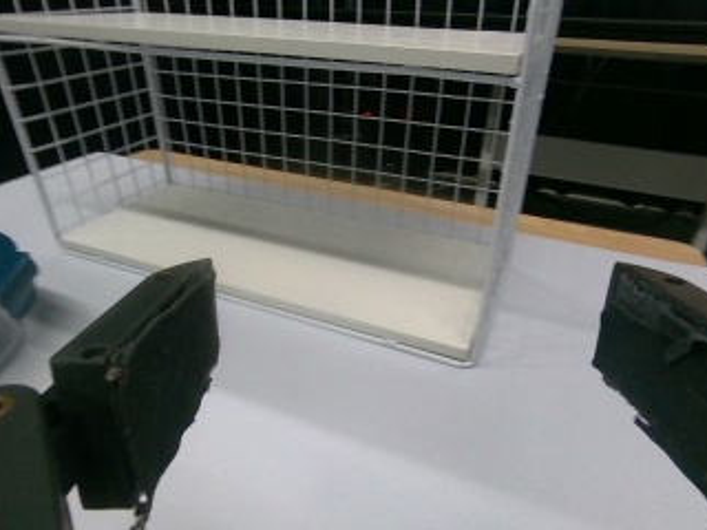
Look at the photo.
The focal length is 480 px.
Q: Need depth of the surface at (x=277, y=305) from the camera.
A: 37.8 centimetres
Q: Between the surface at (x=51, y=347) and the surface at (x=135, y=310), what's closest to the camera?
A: the surface at (x=135, y=310)
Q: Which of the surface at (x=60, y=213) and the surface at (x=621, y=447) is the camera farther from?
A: the surface at (x=60, y=213)
